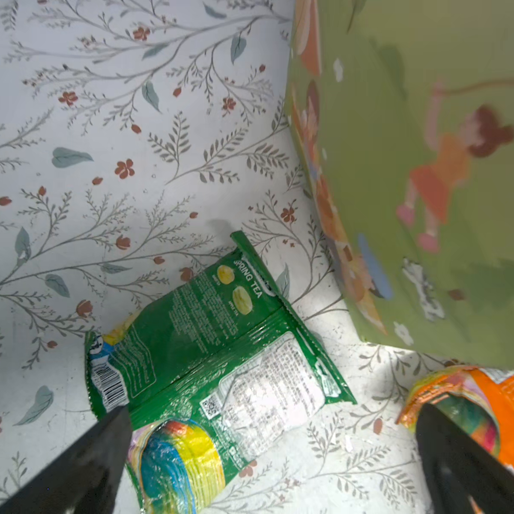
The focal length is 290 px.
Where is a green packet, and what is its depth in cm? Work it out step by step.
Location: (217, 356)
Opposite edges: (146, 307), (253, 459)
Size in pixels = sqrt((253 - 146)^2 + (459 - 307)^2) = 186 px
Real size ≈ 11.6 cm
Depth = focal length * real size / size in pixels = 290 * 11.6 / 186 = 18.1 cm
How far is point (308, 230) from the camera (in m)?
0.249
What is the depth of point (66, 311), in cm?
21.3
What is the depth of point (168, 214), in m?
0.238
